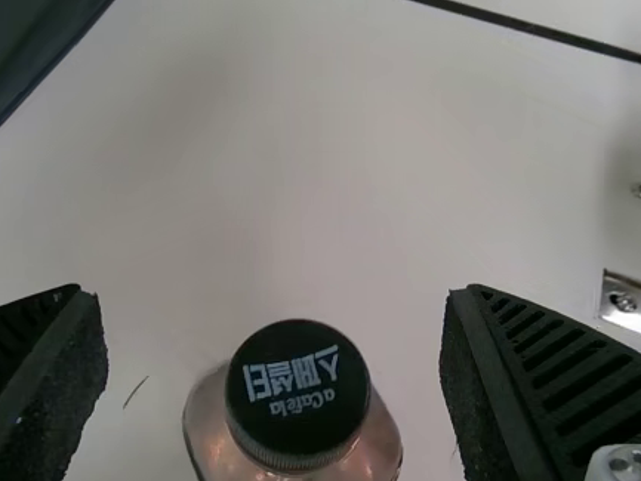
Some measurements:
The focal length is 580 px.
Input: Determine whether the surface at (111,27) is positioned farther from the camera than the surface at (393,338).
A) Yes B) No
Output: A)
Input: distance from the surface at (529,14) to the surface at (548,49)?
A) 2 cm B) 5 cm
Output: B)
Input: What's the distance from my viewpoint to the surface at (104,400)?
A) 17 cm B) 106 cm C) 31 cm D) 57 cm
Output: C)
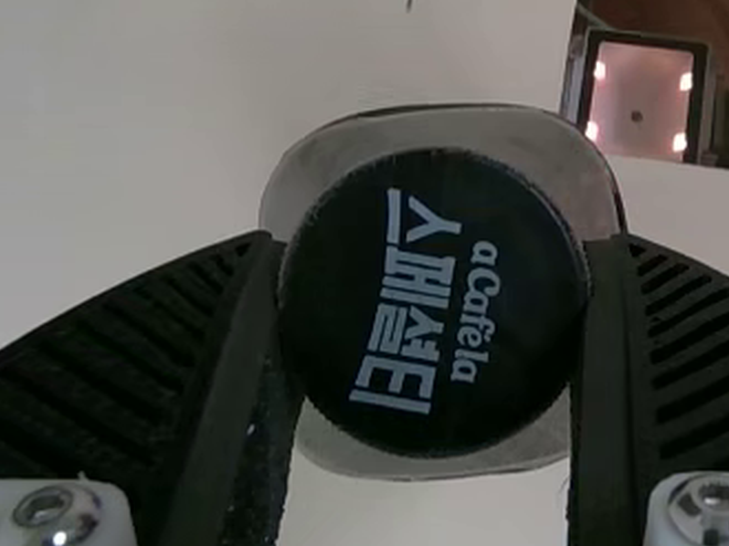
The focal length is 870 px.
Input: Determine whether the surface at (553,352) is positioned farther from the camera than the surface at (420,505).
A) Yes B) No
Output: B)
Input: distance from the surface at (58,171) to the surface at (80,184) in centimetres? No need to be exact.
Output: 1 cm
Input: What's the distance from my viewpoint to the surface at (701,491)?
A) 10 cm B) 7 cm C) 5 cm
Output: B)
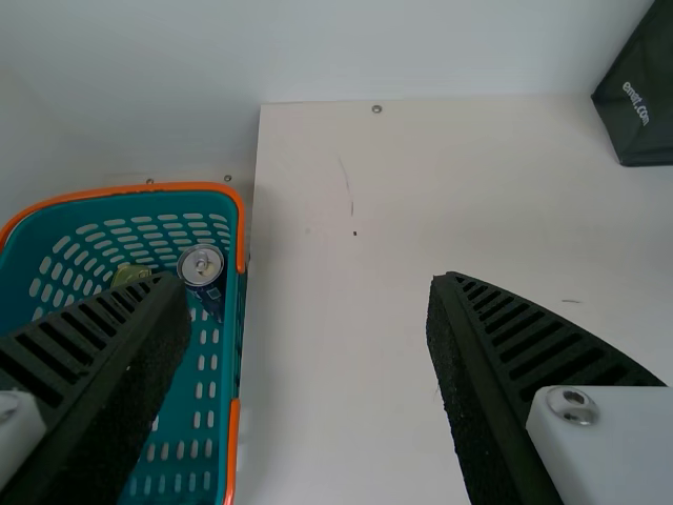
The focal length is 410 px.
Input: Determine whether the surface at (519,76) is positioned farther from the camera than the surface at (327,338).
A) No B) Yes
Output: B)
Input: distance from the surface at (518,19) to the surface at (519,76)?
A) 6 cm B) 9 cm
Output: B)
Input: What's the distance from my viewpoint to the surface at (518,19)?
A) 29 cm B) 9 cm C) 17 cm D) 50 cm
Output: D)
